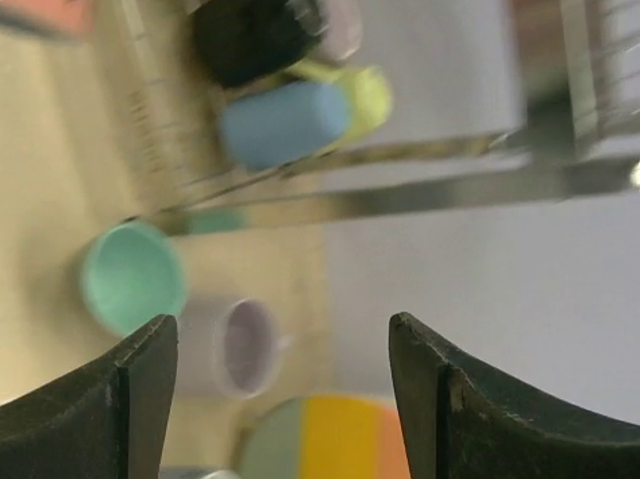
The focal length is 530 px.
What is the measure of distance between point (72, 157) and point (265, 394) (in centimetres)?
34.4

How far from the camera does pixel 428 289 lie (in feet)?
2.25

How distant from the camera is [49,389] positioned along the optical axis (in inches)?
3.51

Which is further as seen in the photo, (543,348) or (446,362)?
(543,348)

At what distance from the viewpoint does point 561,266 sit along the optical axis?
0.61 m

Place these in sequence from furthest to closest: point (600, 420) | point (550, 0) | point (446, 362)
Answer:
1. point (550, 0)
2. point (446, 362)
3. point (600, 420)

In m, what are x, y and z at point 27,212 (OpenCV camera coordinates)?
(-0.225, -0.021, 0.394)

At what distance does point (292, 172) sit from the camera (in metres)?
0.68

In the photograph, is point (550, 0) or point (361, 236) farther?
point (361, 236)

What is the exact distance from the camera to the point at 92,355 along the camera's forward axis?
1.410 feet

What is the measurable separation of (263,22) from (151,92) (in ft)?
0.42

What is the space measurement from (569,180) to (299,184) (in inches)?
17.79

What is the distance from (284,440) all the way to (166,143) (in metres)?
0.32

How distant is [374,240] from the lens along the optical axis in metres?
0.72

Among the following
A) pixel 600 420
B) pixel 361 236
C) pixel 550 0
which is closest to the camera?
pixel 600 420

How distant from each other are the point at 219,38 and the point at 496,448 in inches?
18.80

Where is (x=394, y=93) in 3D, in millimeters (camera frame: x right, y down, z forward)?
(94, -185, 690)

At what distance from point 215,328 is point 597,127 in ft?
1.02

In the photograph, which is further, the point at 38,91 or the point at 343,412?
the point at 343,412

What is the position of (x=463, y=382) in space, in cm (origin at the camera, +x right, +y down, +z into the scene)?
(2.5, 2.5, 9.3)

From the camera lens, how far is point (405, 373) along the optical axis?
12.9 cm

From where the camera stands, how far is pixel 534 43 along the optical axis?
0.910 ft

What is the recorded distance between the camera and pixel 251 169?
1.785 ft
